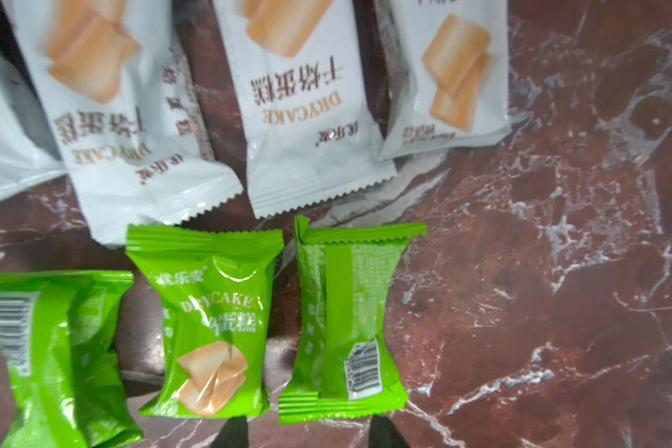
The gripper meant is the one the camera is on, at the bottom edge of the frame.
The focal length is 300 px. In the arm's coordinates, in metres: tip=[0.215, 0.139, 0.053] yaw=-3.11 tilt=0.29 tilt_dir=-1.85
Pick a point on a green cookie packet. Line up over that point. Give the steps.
Green cookie packet: pixel (345, 381)
Spot straight below the gripper: (303, 384)
Offset right in the image ≈ 0.017 m
Offset up in the image ≈ 0.003 m
Image right, in the arm's axes = (cos(yaw), sin(yaw)) = (cos(-3.11), sin(-3.11)) = (-1.000, -0.032)
Image up, in the arm's axes = (-sin(yaw), cos(yaw)) = (0.032, -1.000)
Move = offset right · image right + offset up · image up = 0.017 · (-1.000, -0.032) + 0.003 · (0.032, -1.000) = (-0.017, -0.004) m
New position = tip + move = (0.215, 0.139) + (-0.017, -0.004) = (0.198, 0.135) m
Length of the move = √((-0.017)² + (-0.004)²) = 0.017 m
Lined up already (within 0.02 m)? 0.017 < 0.02, so yes
